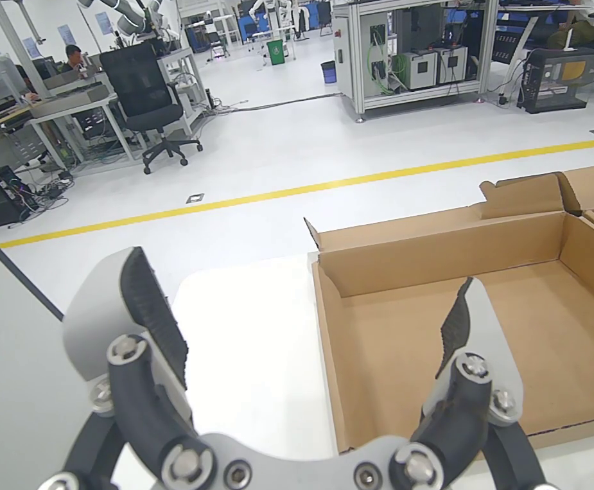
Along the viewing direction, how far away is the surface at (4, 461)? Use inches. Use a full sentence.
The camera is separated from the surface at (4, 461) by 14.4 in.

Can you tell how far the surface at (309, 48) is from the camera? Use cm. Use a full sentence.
The surface at (309, 48) has a depth from the camera of 572.5 cm.

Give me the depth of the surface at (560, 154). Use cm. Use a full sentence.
The surface at (560, 154) is at a depth of 190.7 cm.

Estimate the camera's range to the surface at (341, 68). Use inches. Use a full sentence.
Measured from the camera, the surface at (341, 68) is 119.8 in away.

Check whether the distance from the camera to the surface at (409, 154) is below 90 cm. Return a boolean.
false

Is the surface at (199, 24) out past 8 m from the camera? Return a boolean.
false

